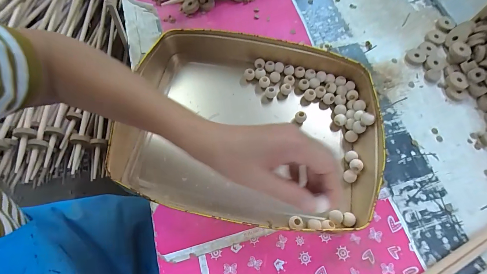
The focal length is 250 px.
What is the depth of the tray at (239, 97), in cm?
39.9
